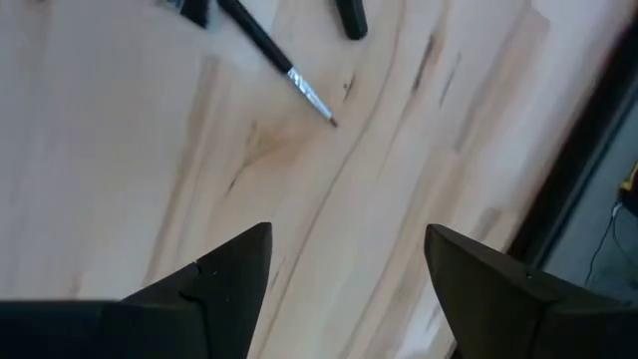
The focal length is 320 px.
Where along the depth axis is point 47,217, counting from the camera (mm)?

Depth: 125 mm.

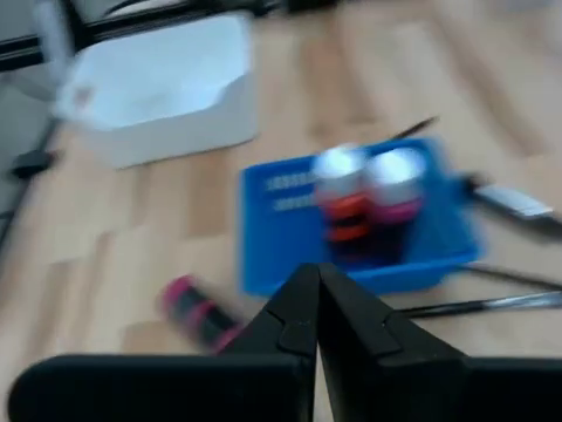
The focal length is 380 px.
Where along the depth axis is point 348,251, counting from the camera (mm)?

Depth: 296 mm.

